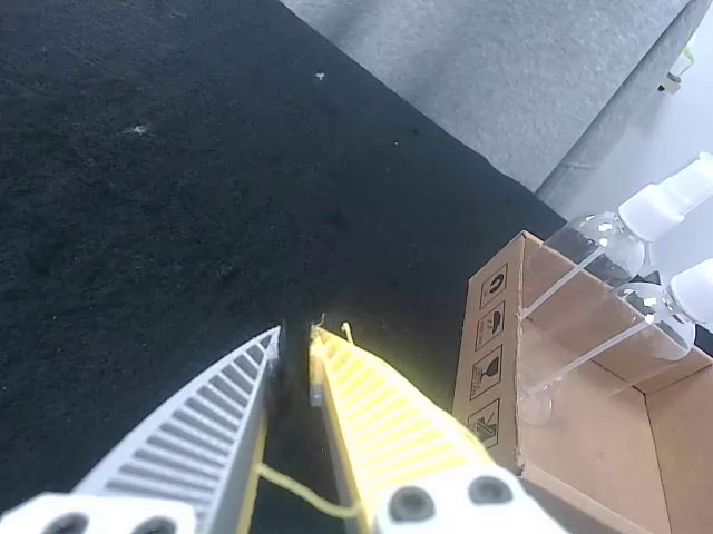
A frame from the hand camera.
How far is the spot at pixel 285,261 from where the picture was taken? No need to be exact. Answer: Looks like 27 centimeters.
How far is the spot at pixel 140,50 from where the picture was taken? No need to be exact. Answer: Looks like 31 centimeters.
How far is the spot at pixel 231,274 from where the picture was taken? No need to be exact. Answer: Looks like 25 centimeters.
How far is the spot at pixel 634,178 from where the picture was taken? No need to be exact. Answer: Looks like 159 centimeters.
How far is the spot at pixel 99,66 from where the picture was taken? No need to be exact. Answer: Looks like 29 centimeters.
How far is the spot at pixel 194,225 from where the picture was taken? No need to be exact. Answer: Looks like 25 centimeters.
